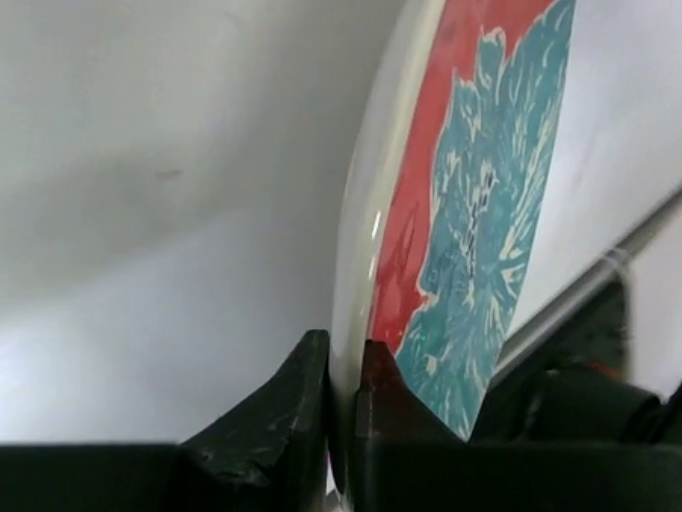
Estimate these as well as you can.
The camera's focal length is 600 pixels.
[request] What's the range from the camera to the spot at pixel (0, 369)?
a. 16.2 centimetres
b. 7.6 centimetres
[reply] a
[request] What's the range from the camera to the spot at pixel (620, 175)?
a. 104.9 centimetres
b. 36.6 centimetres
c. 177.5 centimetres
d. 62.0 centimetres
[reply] b
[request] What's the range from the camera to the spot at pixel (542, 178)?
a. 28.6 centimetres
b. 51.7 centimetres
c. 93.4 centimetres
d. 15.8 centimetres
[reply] a
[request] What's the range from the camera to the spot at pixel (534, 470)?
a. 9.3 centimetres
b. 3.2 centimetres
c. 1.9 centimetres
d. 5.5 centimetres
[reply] b
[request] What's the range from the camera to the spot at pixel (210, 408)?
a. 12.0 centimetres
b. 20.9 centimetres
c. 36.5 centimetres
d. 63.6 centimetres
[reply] b
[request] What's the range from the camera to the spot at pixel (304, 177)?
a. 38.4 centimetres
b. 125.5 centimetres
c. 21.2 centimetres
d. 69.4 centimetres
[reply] c
